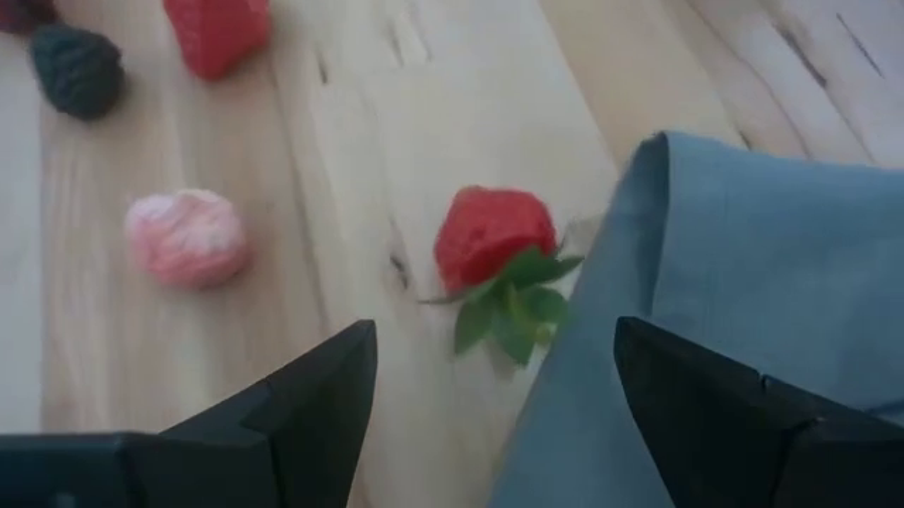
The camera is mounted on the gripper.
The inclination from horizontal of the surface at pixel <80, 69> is 38 degrees.
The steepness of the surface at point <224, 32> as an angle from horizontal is 61 degrees.
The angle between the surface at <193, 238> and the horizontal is 18 degrees.
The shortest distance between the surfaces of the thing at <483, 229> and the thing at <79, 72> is 12 cm.
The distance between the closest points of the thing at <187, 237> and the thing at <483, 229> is 5 cm.
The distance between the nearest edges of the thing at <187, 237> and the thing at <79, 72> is 5 cm.
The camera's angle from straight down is 19 degrees.
